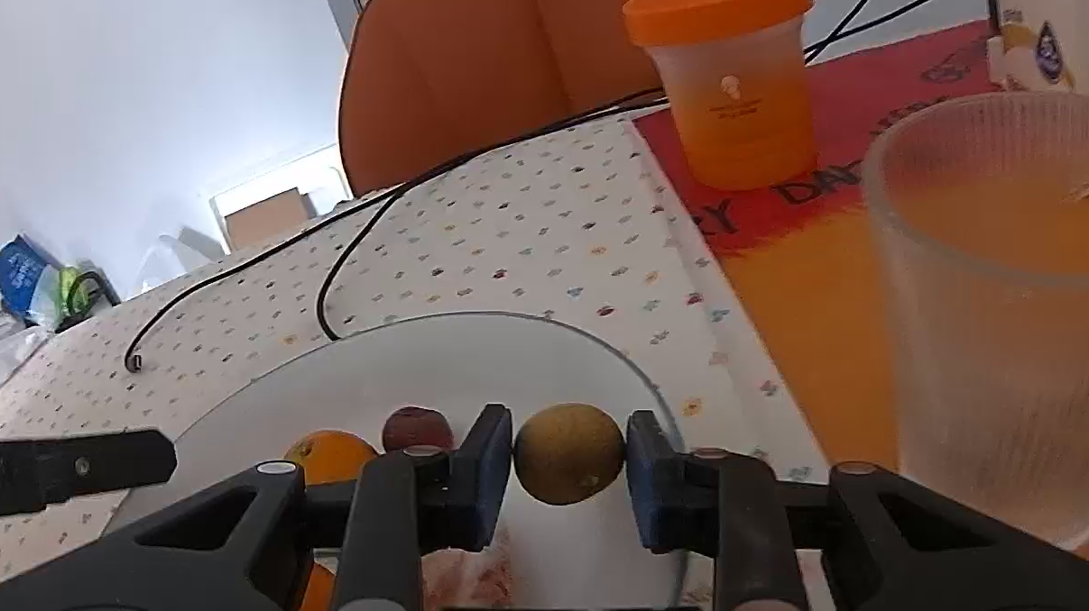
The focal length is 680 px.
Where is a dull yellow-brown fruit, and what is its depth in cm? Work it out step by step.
Pixel: (569, 445)
Opposite edges: (569, 404), (569, 504)
Span in pixels = 504 - 404 = 100 px
True span ~ 1.9 cm
Depth = focal length * true span / span in pixels = 680 * 1.9 / 100 = 12.9 cm
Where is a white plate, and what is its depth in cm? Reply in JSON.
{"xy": [454, 364], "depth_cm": 24.4}
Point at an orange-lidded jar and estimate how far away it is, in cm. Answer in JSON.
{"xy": [720, 34], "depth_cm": 30.8}
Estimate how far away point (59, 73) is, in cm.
144.2
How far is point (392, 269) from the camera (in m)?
0.40
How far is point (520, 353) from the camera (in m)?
0.23
